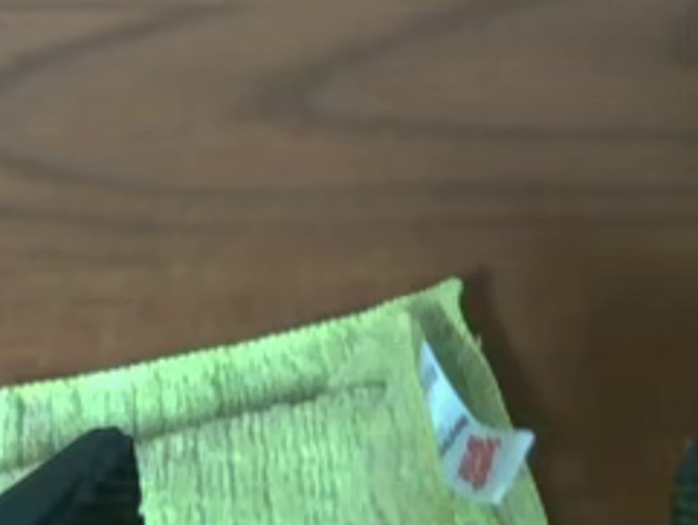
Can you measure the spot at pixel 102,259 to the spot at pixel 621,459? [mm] 153 millimeters.
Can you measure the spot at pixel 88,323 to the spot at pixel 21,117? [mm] 80 millimeters.
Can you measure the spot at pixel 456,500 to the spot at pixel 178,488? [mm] 62 millimeters.
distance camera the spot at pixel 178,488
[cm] 21.7 centimeters.
